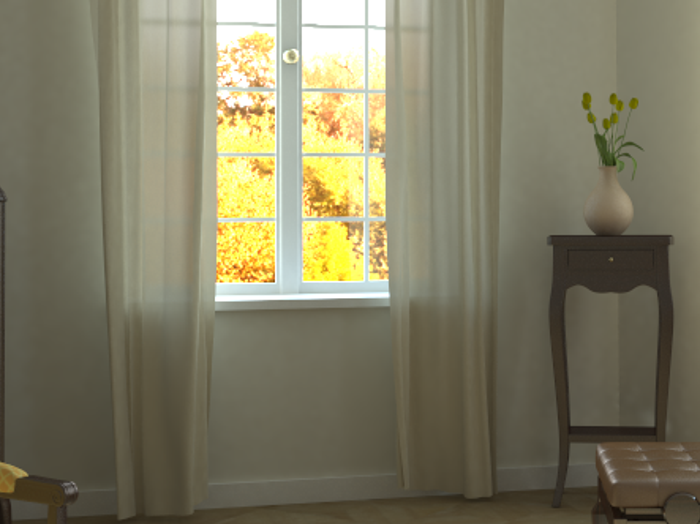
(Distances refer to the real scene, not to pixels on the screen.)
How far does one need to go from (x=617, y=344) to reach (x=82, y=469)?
2342 millimetres

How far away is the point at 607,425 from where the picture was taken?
6244 mm

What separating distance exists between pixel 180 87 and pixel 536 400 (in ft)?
6.74

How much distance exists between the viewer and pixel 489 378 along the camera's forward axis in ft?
19.7

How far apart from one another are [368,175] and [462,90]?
70 centimetres

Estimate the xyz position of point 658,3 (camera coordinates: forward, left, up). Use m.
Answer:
(6.05, -1.36, 1.14)

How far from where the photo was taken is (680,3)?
5.99 meters

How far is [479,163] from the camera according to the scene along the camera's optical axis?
5.90 m

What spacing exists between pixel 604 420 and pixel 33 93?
2822 mm

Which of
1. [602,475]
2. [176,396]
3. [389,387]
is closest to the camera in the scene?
[602,475]

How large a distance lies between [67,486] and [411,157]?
324 centimetres

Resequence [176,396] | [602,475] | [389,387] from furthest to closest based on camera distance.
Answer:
[389,387] → [176,396] → [602,475]

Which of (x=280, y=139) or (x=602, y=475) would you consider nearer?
(x=602, y=475)

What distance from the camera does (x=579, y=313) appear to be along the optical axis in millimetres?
6202

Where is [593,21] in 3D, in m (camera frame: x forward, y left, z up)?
(6.16, -1.09, 1.08)

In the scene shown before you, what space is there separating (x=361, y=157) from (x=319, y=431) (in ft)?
4.06

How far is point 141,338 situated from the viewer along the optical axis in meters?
5.79

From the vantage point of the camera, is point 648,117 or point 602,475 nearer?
point 602,475

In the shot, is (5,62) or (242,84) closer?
(5,62)

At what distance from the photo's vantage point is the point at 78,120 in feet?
19.1

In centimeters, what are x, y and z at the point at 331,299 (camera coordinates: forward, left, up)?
(597, 8, -15)

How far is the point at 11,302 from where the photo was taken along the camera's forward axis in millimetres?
5823

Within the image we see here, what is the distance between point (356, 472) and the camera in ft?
19.9
